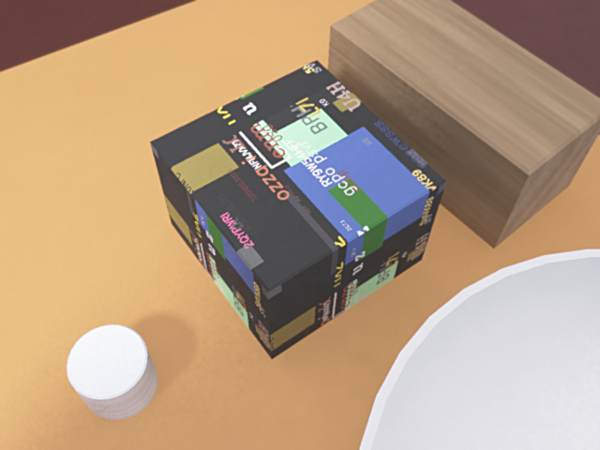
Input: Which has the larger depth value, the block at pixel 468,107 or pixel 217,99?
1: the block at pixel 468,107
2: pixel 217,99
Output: 2: pixel 217,99
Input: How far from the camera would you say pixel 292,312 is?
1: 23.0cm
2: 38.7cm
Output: 1: 23.0cm
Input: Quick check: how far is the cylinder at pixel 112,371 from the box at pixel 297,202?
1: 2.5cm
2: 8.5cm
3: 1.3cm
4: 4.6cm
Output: 2: 8.5cm
